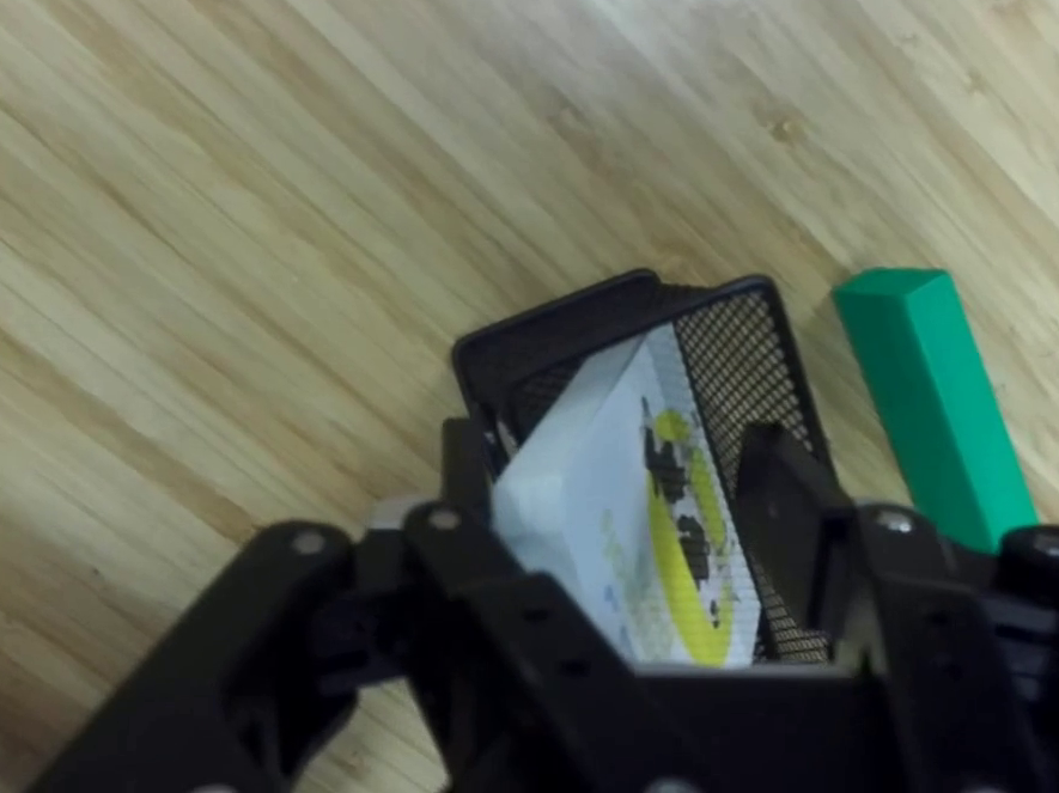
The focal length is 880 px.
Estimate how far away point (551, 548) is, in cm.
13.9
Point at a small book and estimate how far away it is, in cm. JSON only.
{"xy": [613, 519], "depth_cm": 15.9}
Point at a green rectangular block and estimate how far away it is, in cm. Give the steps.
Position in the image: (900, 306)
Opposite edges: (886, 429), (992, 387)
Size in pixels = √((992 - 886)² + (429 - 387)²) = 114 px
Real size ≈ 3.0 cm
Depth = focal length × real size / size in pixels = 880 × 3.0 / 114 = 23.2 cm
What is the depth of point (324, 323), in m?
0.214
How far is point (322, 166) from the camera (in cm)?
20.9
